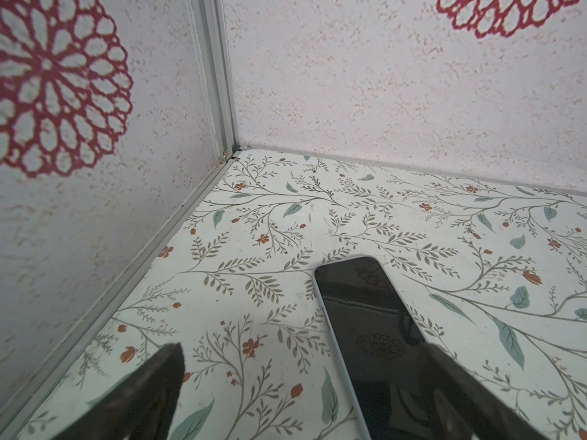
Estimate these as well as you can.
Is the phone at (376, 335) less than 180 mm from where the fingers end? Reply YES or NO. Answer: YES.
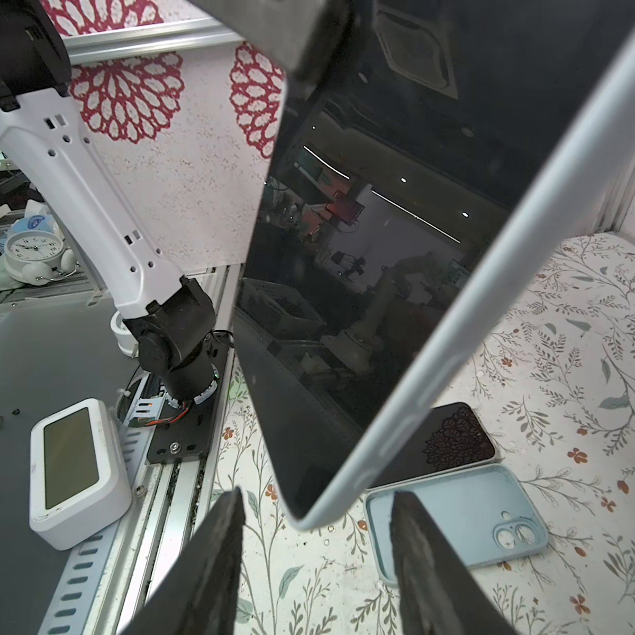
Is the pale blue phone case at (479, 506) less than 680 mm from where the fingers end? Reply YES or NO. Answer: YES.
